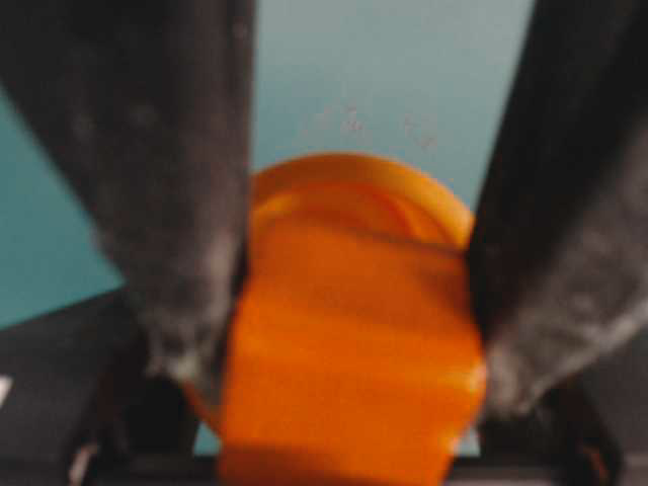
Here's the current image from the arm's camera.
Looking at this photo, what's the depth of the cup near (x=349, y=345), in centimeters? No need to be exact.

about 5 centimeters

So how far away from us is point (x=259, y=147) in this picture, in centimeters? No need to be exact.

about 26 centimeters

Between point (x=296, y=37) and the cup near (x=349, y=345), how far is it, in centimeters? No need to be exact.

about 23 centimeters

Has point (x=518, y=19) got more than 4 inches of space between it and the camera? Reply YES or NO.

YES

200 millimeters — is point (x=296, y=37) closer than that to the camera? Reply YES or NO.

NO

